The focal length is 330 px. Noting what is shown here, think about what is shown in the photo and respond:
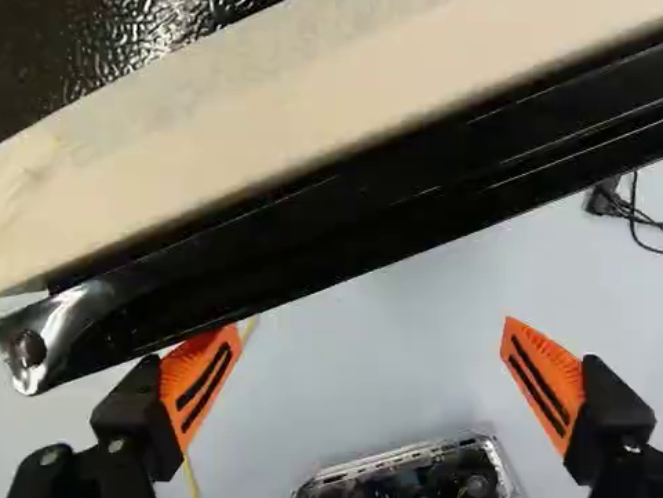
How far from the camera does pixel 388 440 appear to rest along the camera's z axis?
0.913 metres

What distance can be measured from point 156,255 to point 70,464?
7.0cm

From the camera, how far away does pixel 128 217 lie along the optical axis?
0.125m

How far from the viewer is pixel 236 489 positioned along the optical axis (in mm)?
992

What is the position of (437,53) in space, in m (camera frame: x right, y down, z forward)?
(0.034, -0.062, 0.102)

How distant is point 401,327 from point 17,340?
33.25 inches

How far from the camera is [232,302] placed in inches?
5.09

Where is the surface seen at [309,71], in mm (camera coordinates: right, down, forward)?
(-7, -58, 110)

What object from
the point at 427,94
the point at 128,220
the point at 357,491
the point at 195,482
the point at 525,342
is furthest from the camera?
the point at 195,482

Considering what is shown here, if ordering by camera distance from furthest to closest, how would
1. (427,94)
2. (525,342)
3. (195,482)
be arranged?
(195,482) > (525,342) > (427,94)

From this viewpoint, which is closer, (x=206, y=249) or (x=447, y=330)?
(x=206, y=249)

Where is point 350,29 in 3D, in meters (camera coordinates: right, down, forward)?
(0.007, -0.071, 0.107)

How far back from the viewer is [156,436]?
11.9 cm

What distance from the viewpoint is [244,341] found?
96.7 centimetres

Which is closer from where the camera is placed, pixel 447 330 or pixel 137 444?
pixel 137 444

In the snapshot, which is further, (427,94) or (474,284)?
(474,284)

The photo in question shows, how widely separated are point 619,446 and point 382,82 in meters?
0.140

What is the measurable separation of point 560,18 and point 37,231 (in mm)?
193

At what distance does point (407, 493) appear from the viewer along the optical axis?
31.79 inches

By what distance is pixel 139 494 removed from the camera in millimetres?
97

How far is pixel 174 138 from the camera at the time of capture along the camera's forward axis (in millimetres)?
121

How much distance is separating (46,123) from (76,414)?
1.261m
